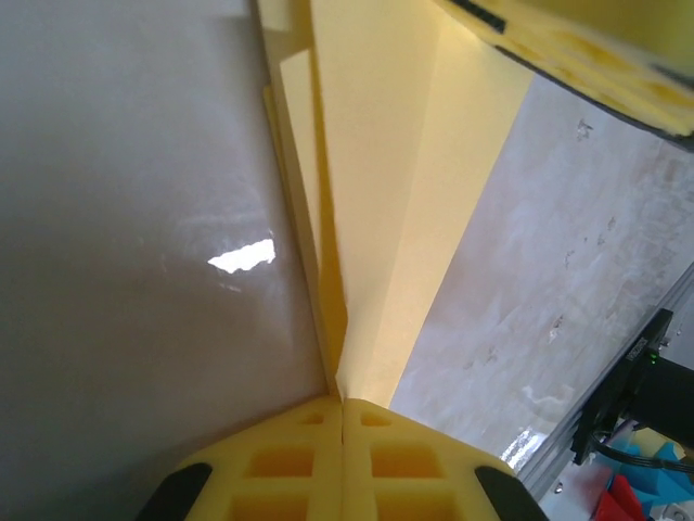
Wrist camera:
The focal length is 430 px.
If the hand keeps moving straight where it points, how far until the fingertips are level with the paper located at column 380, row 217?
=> 0.7 cm
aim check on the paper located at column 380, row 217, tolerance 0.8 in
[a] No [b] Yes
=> a
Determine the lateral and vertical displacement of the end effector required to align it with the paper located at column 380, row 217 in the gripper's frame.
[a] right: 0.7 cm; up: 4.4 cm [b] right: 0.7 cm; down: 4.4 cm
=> a
